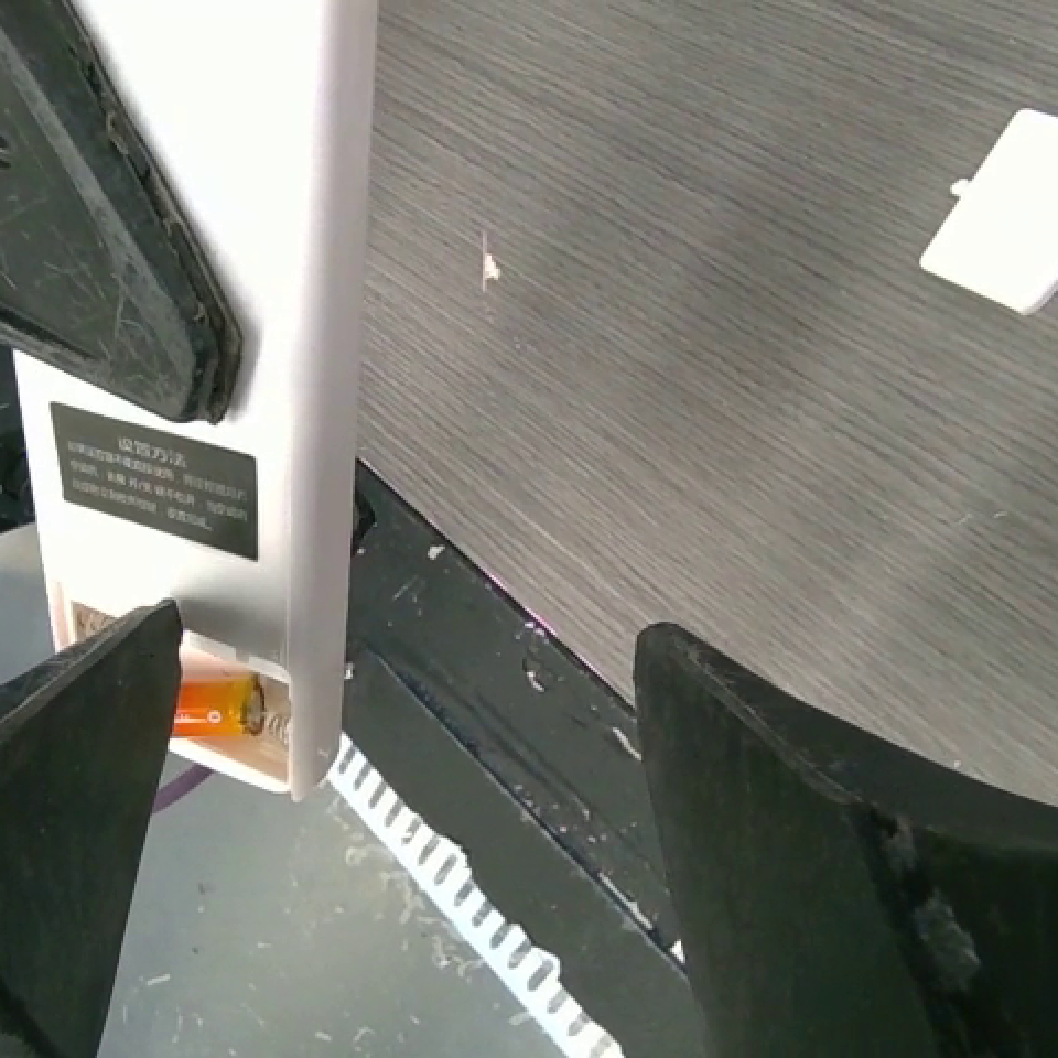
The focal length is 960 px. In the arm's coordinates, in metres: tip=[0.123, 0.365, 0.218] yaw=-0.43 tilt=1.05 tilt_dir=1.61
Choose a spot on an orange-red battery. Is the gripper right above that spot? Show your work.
Orange-red battery: at (219, 704)
Spot straight below the gripper: (803, 584)
Gap right in the picture ≈ -0.028 m
Gap up in the picture ≈ -0.012 m
Picture right, in the arm's axes = (cos(yaw), sin(yaw)) = (cos(-0.43), sin(-0.43)) = (0.909, -0.417)
Picture up, in the arm's axes = (-sin(yaw), cos(yaw)) = (0.417, 0.909)
Move = gap right × picture right + gap up × picture up = -0.028 × (0.909, -0.417) + (-0.012) × (0.417, 0.909) = (-0.030, 0.001) m
New position = tip + move = (0.123, 0.365) + (-0.030, 0.001) = (0.093, 0.366) m
Length of the move = √((-0.030)² + 0.001²) = 0.030 m
Lined up (within 0.02 m)? 0.030 ≥ 0.02, so no
